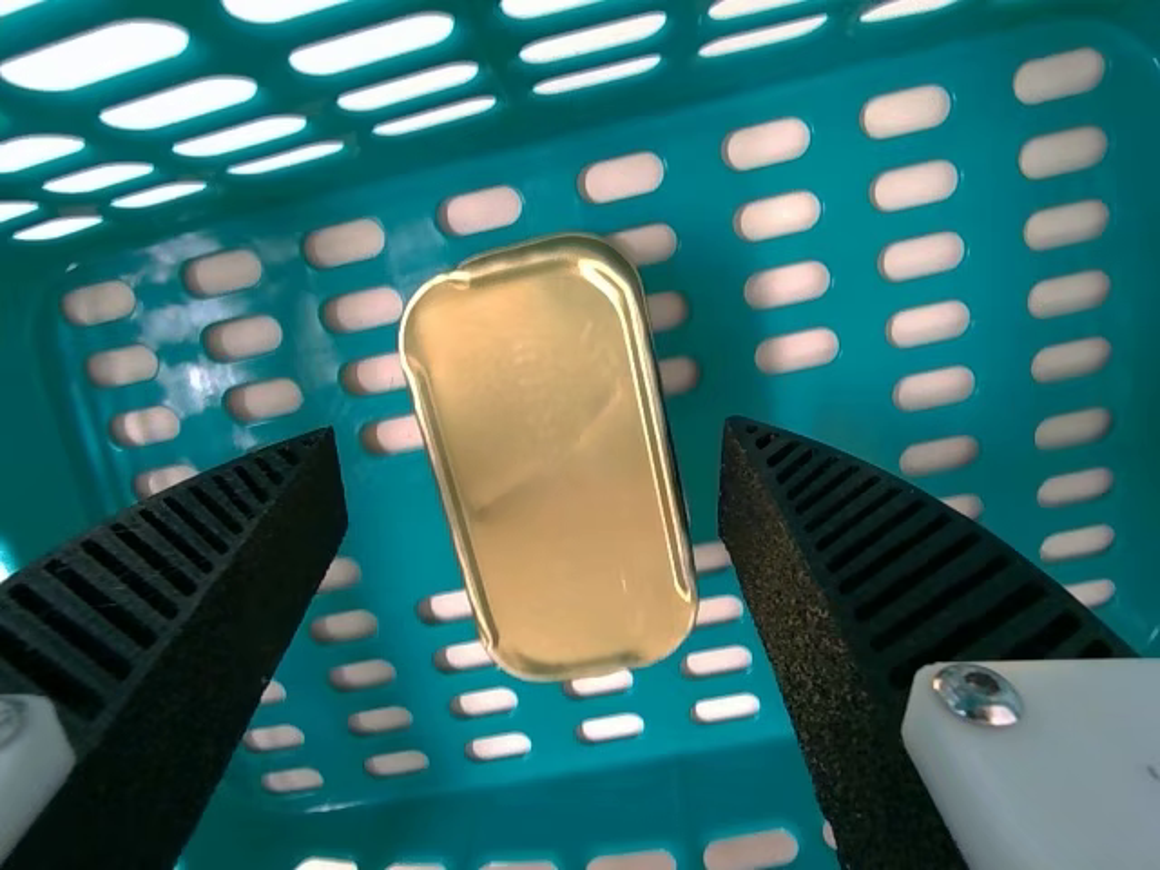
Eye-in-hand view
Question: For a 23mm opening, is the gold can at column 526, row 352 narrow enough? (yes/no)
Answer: No.

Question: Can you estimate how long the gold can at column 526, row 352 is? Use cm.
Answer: Maybe 9.6cm.

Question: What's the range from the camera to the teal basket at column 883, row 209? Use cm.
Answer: Roughly 18.1cm from the viewpoint.

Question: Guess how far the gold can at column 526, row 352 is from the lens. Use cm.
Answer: Approximately 14.3cm.

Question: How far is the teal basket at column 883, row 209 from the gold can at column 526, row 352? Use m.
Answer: Around 0.105m.

